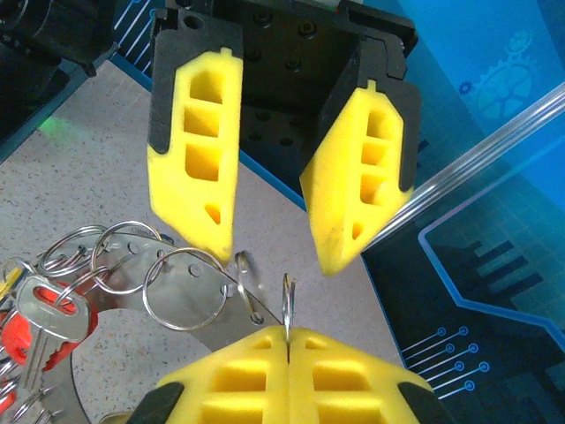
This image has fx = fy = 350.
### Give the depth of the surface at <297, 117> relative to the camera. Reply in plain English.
From where the picture was taken, the surface at <297, 117> is about 0.157 m away.

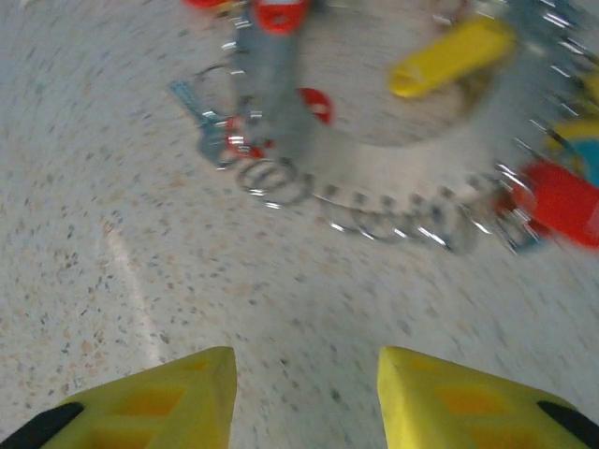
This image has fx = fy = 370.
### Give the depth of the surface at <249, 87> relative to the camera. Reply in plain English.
From where the picture was taken, the surface at <249, 87> is about 0.168 m away.

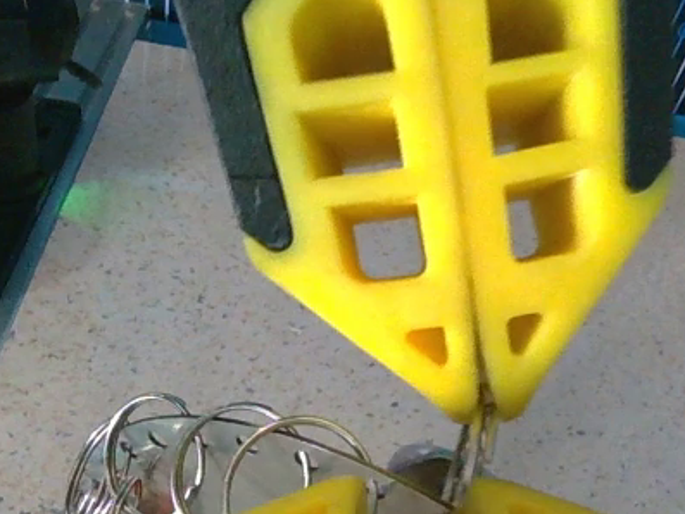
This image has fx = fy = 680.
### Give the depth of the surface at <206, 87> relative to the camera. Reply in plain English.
From where the picture was taken, the surface at <206, 87> is about 0.073 m away.

